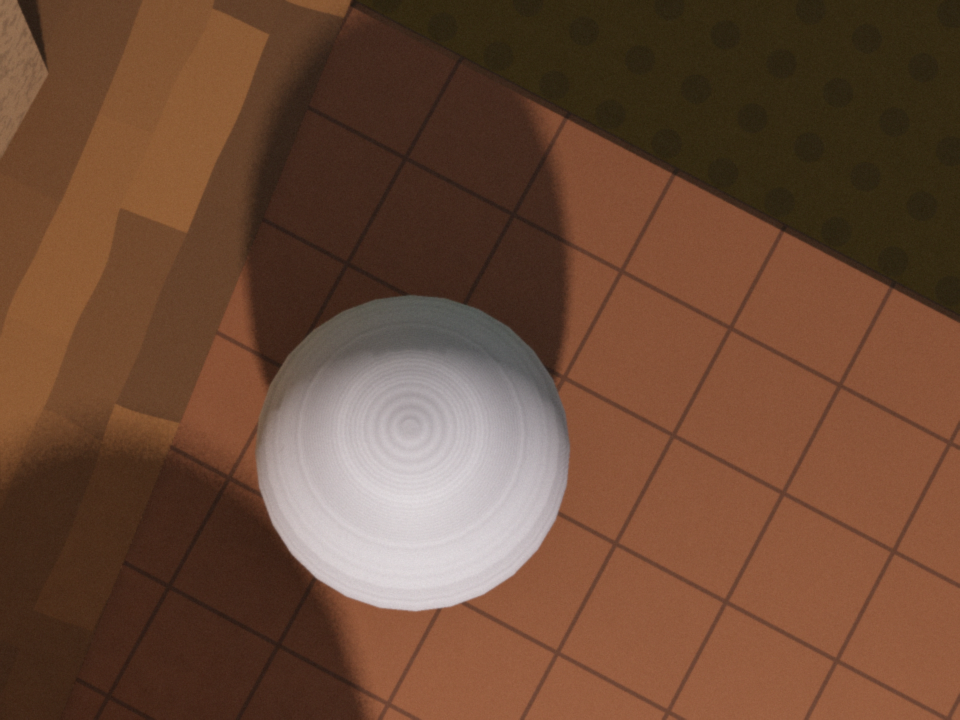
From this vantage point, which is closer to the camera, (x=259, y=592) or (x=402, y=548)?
(x=402, y=548)

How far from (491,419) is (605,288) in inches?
2.62

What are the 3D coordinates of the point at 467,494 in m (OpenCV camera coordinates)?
(-0.002, 0.023, 0.688)

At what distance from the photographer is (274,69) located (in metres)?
0.755

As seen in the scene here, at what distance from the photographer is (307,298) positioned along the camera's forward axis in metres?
0.748

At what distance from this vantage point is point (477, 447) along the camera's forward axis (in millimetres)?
688

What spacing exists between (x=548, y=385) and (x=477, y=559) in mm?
35

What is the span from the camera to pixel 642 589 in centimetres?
73.8

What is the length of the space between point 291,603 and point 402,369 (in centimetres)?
6.8

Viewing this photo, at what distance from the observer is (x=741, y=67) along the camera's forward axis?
1.673m

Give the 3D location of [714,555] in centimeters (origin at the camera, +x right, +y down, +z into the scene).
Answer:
(4.4, 3.7, 73.9)

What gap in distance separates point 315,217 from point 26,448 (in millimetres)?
70

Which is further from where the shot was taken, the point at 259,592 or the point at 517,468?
the point at 259,592

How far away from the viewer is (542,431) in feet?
2.290

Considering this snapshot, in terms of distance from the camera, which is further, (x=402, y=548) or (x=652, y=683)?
(x=652, y=683)

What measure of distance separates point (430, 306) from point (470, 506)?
3.9 centimetres

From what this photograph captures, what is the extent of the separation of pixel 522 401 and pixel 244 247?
0.080 meters

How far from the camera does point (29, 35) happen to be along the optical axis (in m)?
0.725

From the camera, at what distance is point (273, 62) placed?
75.5 cm

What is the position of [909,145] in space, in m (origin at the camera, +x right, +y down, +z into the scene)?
(0.181, -0.090, 1.667)

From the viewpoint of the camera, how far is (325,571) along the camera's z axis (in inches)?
27.66
